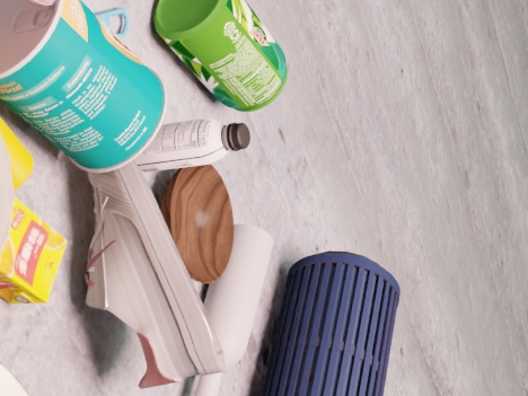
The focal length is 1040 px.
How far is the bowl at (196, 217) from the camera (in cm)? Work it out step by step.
Opposite edges: (177, 170), (219, 278)
Physical span ≈ 11.1 cm
Span in pixels = √((219 − 177)² + (278 − 170)²) = 116 px
Depth = focal length × physical span ÷ span in pixels = 1040 × 11.1 ÷ 116 = 99.5 cm
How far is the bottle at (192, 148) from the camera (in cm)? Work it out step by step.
Opposite edges: (134, 160), (249, 142)
Physical span ≈ 10.4 cm
Span in pixels = √((249 − 134)² + (160 − 142)²) = 116 px
Depth = focal length × physical span ÷ span in pixels = 1040 × 10.4 ÷ 116 = 93.2 cm
